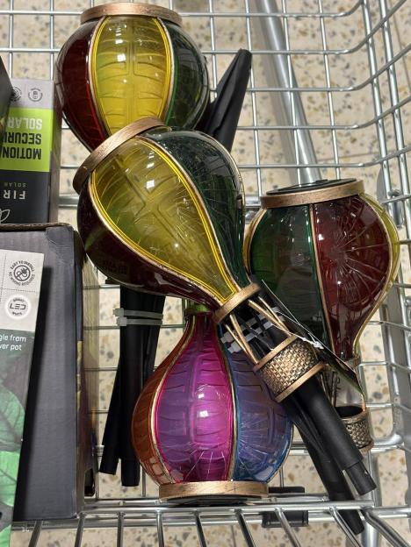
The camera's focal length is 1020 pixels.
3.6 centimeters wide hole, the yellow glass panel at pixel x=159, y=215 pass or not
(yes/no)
no
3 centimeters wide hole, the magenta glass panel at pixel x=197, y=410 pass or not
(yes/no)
no
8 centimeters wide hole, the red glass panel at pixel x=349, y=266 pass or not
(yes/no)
yes
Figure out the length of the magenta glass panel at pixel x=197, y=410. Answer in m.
0.125 meters, roughly.
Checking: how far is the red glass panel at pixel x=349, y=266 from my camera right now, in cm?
About 82.1 centimeters from the camera.
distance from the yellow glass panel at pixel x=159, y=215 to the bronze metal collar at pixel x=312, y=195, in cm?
Somewhere around 13.7 centimeters.
